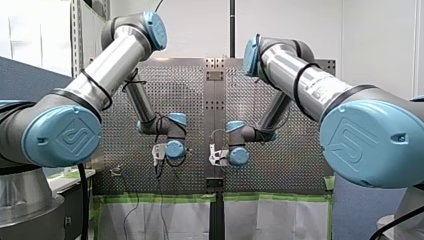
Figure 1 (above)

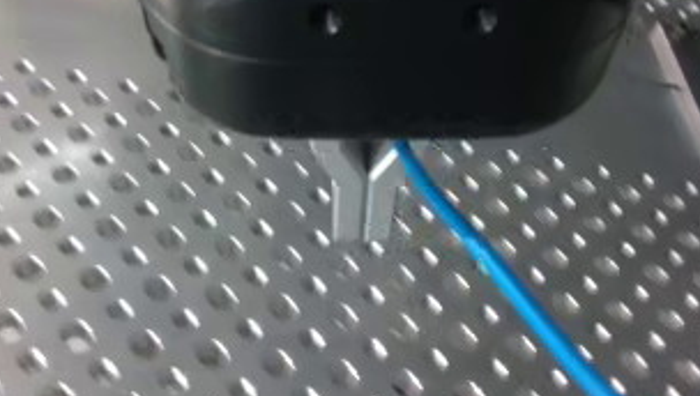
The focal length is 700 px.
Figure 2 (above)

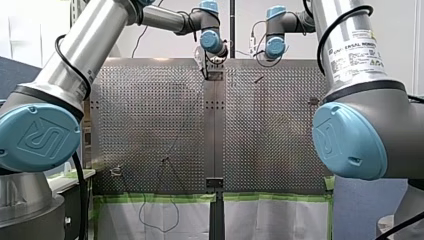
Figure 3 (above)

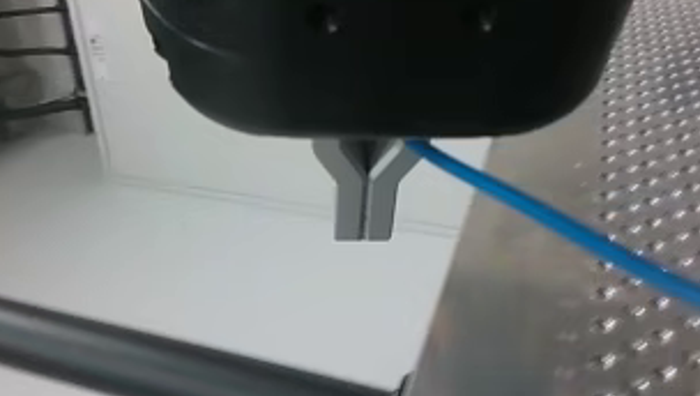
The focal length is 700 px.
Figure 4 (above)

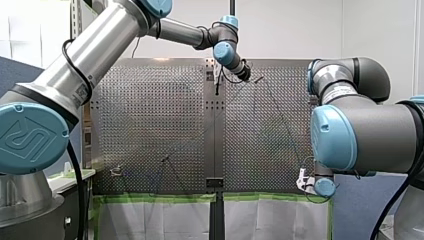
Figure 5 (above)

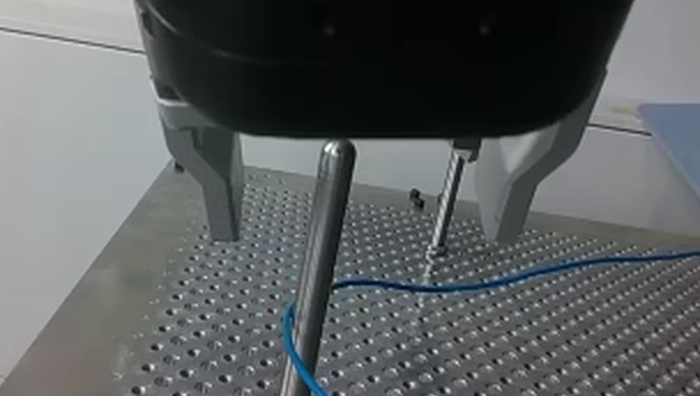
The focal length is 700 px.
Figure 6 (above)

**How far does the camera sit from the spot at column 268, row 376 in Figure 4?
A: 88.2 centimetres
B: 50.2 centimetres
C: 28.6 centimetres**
C

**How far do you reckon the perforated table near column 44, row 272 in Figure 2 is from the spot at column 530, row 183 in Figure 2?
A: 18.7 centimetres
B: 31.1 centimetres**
A

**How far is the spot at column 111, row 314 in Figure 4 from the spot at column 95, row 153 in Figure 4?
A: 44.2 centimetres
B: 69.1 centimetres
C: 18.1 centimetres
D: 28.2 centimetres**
B

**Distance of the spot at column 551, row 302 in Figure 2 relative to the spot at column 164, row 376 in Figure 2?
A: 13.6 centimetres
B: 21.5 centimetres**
A

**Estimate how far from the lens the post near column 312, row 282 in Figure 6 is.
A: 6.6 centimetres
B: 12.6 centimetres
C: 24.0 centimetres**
C

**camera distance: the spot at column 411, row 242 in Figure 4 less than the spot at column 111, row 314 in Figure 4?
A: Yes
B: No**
B

